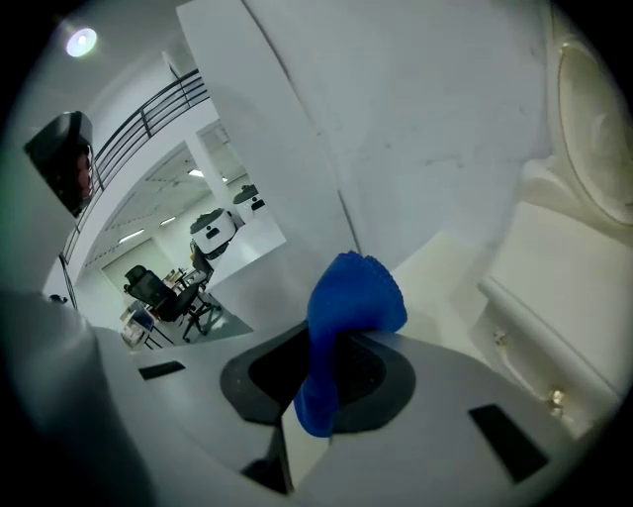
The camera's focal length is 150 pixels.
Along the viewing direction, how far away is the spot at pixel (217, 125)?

About 186.7 cm

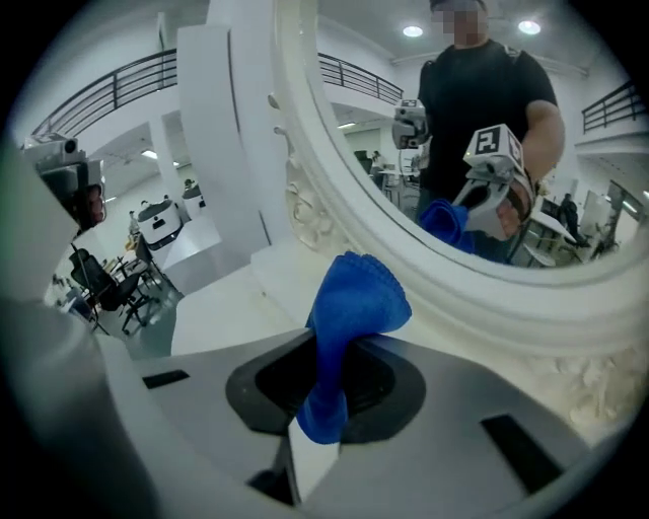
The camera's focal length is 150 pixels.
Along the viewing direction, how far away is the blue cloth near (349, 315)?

About 9.4 cm

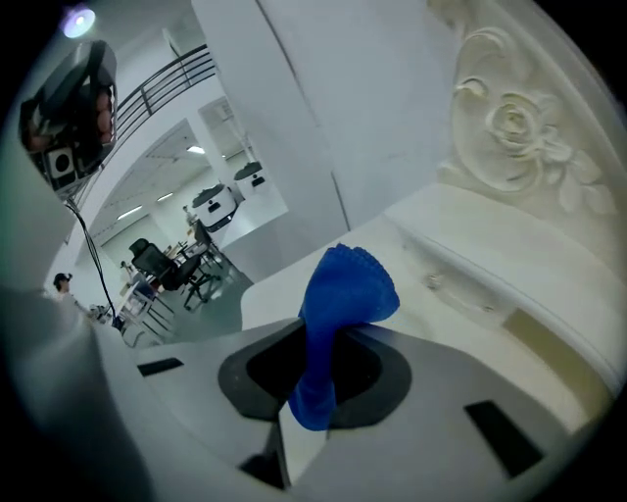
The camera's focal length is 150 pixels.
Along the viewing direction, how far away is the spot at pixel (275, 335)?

About 7.2 cm

